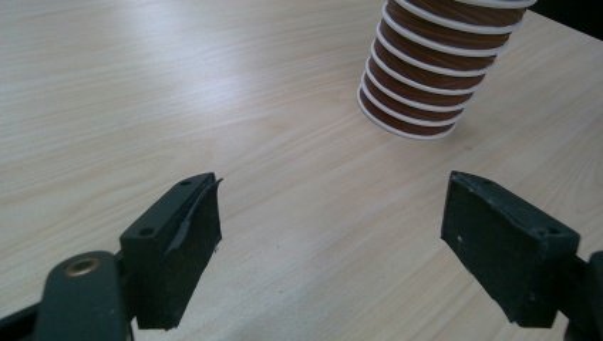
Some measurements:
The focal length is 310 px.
<question>Do you think the spot at (194,188) or the spot at (316,68) is closer to the camera?</question>
<answer>The spot at (194,188)</answer>
<question>Find the real distance, not the image one, between the spot at (194,188) and the spot at (425,262).</question>
<answer>0.144 m</answer>
<question>camera to the spot at (60,34) distance pls</question>
<answer>0.281 m</answer>
<question>From the camera's point of view, is the spot at (425,262) or the spot at (111,108) farther away?</question>
<answer>The spot at (111,108)</answer>
<question>What's the camera depth reading for the spot at (505,169)?</question>
<answer>0.234 m</answer>
